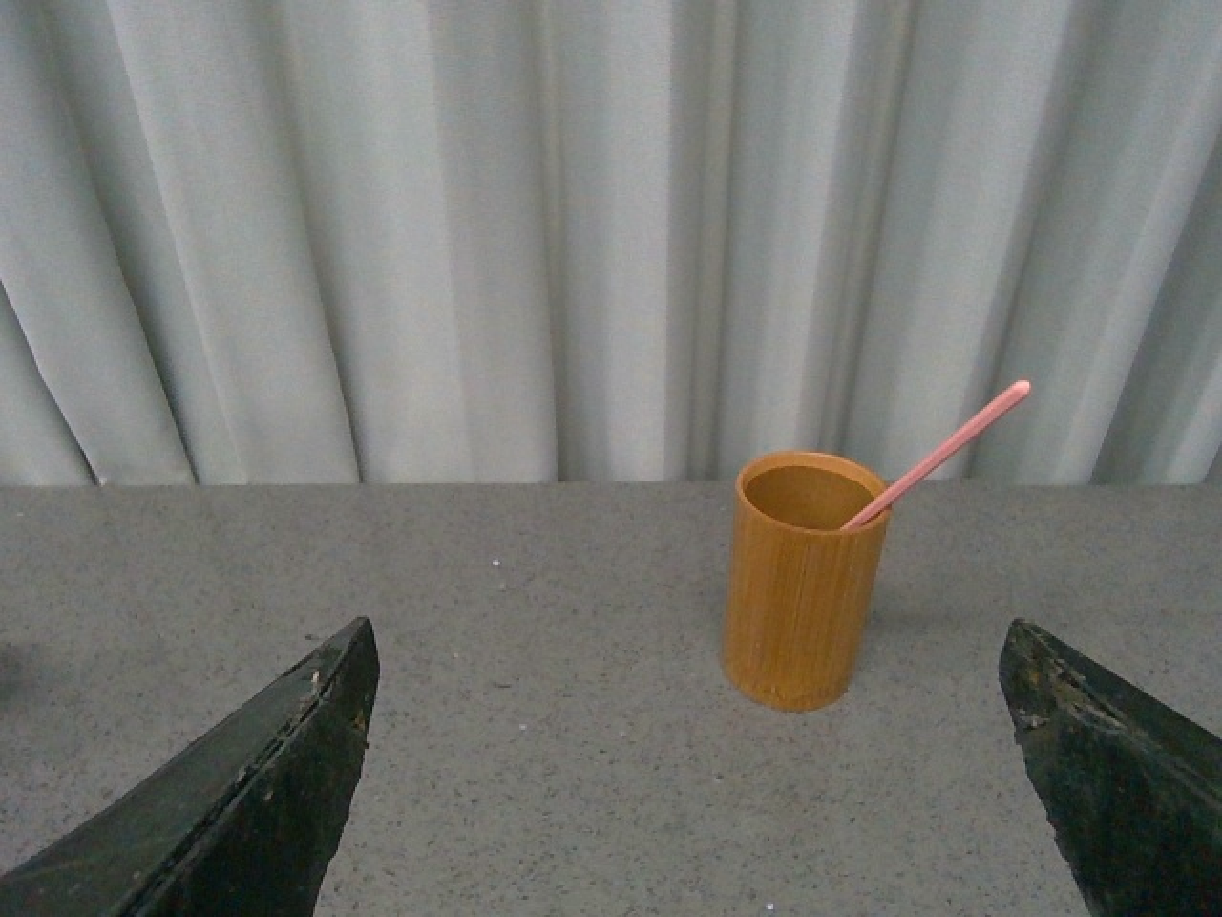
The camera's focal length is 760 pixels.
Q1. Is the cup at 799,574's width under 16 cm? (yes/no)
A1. Yes.

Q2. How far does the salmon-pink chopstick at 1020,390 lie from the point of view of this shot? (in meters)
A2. Looks like 0.326 m.

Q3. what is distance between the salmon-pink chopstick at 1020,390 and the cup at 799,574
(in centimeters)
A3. Close to 13.4 cm.

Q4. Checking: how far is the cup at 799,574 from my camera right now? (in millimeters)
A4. Depth: 387 mm.

